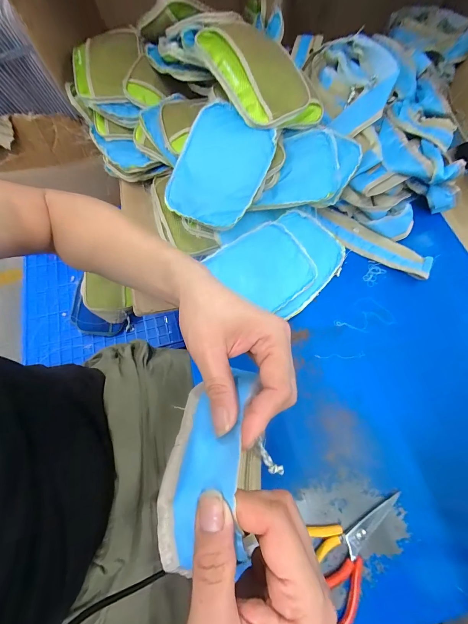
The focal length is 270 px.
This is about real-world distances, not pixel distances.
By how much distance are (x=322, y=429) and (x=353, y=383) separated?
0.286ft

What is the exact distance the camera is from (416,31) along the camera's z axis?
2.350ft

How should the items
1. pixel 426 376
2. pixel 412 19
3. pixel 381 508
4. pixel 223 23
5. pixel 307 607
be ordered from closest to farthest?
pixel 307 607, pixel 381 508, pixel 426 376, pixel 223 23, pixel 412 19

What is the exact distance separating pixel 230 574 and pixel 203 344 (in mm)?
130

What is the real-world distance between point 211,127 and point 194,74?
0.109 m

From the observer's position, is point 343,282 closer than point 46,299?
Yes

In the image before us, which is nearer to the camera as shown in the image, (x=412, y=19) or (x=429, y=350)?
(x=429, y=350)

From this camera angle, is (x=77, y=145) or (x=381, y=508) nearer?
(x=381, y=508)

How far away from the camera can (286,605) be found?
13.8cm

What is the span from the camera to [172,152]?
1.681ft

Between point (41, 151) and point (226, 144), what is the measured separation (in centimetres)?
65.3

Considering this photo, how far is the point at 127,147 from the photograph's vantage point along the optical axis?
0.573 metres

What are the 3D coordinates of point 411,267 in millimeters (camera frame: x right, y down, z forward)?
(327, -83, 502)

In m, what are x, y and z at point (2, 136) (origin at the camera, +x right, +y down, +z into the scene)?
(-0.636, -0.482, 0.748)

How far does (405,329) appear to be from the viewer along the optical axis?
0.462 metres

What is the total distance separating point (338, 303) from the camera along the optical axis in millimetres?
474

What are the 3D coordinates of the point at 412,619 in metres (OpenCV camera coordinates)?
(0.208, 0.359, 0.318)

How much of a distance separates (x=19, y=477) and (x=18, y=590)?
8.6 centimetres

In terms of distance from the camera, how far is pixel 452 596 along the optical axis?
1.069 ft

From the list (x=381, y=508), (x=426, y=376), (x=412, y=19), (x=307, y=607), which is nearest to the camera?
(x=307, y=607)

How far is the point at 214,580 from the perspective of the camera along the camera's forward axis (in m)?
0.138

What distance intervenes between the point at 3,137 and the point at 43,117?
0.124 meters

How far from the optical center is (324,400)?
414 mm
